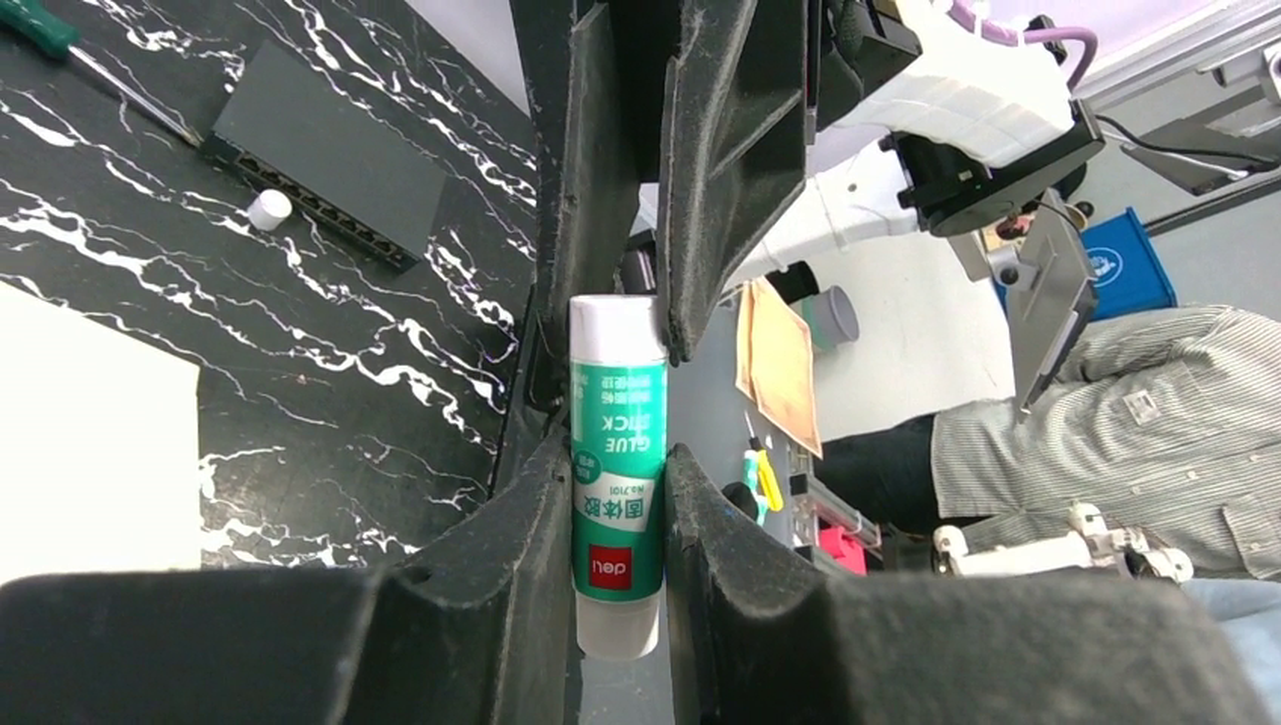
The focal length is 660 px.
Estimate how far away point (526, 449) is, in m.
0.567
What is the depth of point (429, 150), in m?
0.592
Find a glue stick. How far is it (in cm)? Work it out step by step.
Position in the image: (615, 343)
Endpoints: (618, 296), (618, 660)
Apparent size = 660 - 296 = 364 px
True size ≈ 7.3 cm
Distance = focal length × true size / apparent size = 660 × 7.3 / 364 = 13.2 cm
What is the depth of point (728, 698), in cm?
6.1
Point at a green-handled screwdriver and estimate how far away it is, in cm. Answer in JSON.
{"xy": [46, 33], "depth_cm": 36.0}
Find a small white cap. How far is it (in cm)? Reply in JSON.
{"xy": [615, 623], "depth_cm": 13.1}
